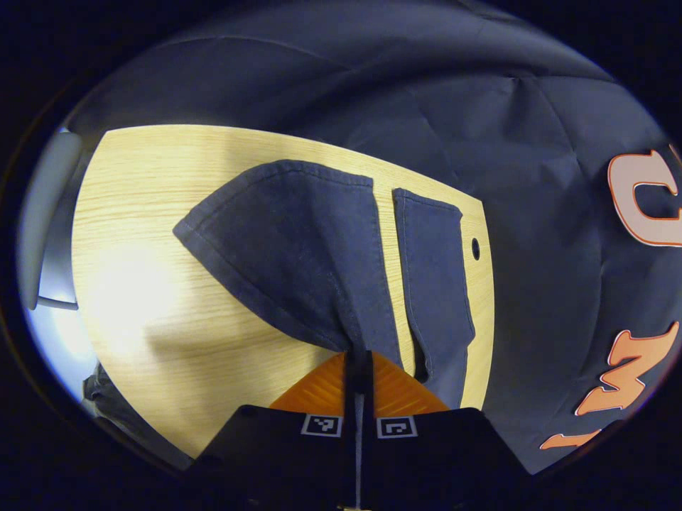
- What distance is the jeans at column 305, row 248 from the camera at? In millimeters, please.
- 197 millimeters
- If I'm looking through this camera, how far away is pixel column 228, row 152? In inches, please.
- 6.8 inches
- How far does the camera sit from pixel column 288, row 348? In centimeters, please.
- 18.4 centimeters
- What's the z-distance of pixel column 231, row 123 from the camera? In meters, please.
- 0.492 meters
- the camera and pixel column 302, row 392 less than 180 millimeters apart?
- yes
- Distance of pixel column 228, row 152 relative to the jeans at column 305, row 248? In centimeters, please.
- 12.8 centimeters
